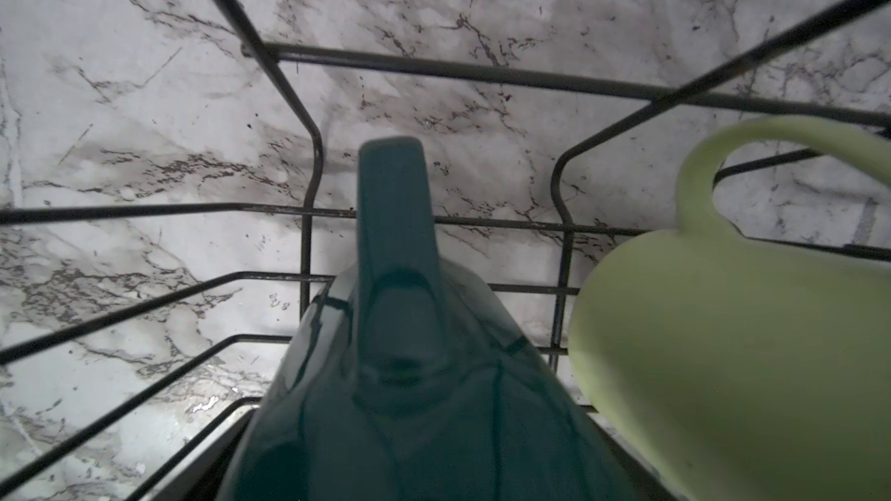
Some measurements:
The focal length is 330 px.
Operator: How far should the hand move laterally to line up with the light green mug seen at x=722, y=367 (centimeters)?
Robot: Right by 7.8 cm
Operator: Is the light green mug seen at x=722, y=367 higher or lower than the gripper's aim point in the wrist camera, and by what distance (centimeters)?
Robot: Up by 2.5 cm
